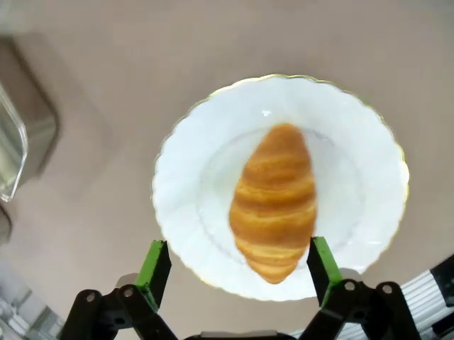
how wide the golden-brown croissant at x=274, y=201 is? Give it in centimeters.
Something like 6.5 centimeters.
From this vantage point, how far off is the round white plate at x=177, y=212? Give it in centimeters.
Estimated at 22.6 centimeters.
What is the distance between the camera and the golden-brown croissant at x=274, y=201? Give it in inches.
About 6.7 inches from the camera.
